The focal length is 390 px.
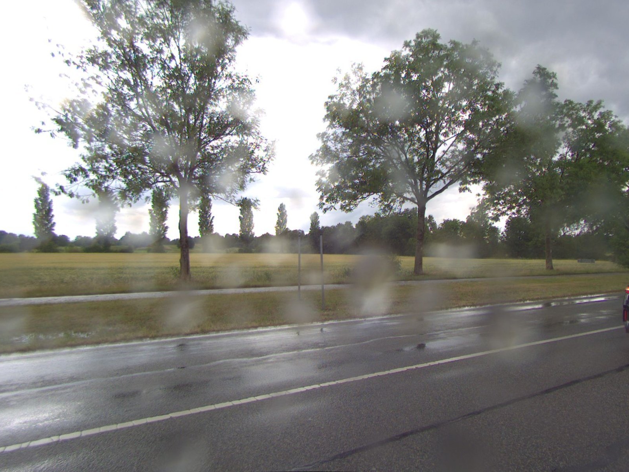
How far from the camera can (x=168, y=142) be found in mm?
13437

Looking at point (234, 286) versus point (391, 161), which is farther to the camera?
point (391, 161)

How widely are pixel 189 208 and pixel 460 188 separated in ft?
43.1

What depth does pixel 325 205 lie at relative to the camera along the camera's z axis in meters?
20.1

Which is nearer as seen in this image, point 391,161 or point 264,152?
point 264,152

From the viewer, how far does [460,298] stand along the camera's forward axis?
11.3m

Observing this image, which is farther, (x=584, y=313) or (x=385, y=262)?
(x=385, y=262)

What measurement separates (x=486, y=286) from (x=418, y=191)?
28.4 ft

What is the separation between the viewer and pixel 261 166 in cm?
1778

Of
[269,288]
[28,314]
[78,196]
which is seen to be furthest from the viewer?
[78,196]

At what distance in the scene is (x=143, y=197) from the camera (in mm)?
17437

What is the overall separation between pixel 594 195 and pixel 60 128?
3212cm

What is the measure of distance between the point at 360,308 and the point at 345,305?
3.51 ft

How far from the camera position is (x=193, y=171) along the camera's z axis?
54.0 ft

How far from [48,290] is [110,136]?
5686mm

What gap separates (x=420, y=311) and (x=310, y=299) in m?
3.31

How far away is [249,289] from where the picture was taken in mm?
13265

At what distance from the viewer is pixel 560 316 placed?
5.67 meters

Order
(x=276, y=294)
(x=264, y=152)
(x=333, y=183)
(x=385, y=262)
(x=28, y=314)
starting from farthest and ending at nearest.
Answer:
(x=385, y=262)
(x=333, y=183)
(x=264, y=152)
(x=276, y=294)
(x=28, y=314)

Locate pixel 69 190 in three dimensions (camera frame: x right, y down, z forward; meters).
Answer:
(-8.71, -1.54, 13.75)

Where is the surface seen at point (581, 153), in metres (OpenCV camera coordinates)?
(20.51, -6.09, 29.83)

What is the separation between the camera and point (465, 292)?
13.8 meters

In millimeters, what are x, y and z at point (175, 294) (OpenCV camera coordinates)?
(-4252, 1703, 11785)
